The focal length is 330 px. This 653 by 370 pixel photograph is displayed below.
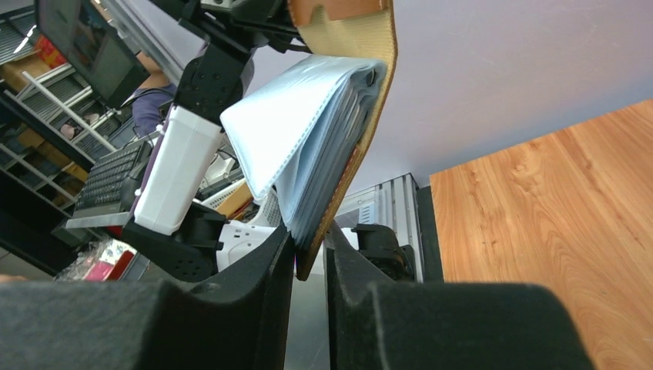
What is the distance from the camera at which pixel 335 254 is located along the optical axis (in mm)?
99

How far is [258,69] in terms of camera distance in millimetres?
635

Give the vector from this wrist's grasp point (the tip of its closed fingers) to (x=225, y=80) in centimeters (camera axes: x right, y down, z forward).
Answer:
(-8.4, -11.3, 15.4)

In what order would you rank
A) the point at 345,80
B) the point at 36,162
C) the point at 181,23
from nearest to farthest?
the point at 345,80
the point at 181,23
the point at 36,162

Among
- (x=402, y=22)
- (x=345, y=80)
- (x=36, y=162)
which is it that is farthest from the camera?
(x=36, y=162)

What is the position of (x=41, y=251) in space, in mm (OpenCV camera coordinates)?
(-2884, 700, 3351)

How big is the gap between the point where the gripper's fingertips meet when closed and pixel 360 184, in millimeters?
667

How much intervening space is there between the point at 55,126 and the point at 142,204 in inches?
167.52

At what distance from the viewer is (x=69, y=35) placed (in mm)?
587

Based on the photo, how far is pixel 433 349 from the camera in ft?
0.098

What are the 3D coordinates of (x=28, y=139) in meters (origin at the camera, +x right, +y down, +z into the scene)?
(-3.354, -0.490, 3.726)

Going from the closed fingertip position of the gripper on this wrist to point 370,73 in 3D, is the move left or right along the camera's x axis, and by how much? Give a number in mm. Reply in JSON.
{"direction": "right", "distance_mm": 22}

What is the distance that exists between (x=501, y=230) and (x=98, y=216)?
730 mm

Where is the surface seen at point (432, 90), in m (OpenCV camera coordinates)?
(0.209, -0.177, 0.633)

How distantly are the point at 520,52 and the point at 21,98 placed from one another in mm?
4539

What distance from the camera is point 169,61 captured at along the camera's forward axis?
2.116 ft

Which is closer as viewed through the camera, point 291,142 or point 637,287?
point 291,142

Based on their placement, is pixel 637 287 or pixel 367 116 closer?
pixel 367 116

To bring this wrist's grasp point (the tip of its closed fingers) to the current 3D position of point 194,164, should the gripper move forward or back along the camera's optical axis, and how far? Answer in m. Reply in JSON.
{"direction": "forward", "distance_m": 0.212}

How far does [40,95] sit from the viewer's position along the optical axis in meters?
3.475

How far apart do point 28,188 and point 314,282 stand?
4440 mm

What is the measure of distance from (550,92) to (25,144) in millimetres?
4943

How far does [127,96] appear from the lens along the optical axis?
2.082 feet

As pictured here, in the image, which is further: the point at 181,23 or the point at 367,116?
the point at 181,23

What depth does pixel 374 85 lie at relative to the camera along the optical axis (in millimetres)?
113

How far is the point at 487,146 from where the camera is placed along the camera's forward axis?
2.258 feet

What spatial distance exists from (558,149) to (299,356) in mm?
586
